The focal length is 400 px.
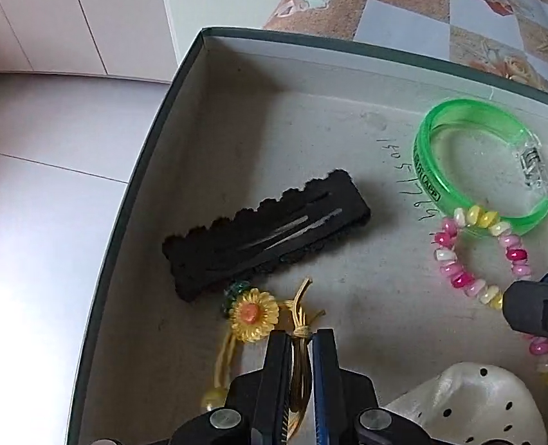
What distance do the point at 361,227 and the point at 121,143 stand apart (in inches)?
33.93

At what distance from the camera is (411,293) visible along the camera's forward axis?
145mm

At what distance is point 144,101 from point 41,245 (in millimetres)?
435

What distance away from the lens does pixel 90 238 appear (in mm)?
794

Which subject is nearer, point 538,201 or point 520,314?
point 520,314

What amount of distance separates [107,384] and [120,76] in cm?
95.0

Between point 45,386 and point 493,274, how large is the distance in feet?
2.654

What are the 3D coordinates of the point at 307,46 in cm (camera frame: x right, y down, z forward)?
(1.5, -8.3, 17.3)

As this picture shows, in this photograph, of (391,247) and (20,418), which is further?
(20,418)

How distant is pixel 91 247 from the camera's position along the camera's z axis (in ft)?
2.575

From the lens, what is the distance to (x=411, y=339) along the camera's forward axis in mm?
137

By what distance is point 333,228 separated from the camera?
0.147 meters

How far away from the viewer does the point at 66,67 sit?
90.5cm

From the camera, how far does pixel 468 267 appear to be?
0.493 feet

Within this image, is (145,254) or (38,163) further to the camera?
(38,163)

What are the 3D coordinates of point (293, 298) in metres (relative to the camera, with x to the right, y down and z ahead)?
(0.007, 0.028, 0.144)

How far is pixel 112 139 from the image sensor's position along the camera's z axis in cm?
89.9

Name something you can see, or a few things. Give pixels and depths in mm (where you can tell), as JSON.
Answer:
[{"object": "daisy hair tie", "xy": [257, 315]}, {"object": "black snap hair clip", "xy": [267, 233], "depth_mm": 148}]
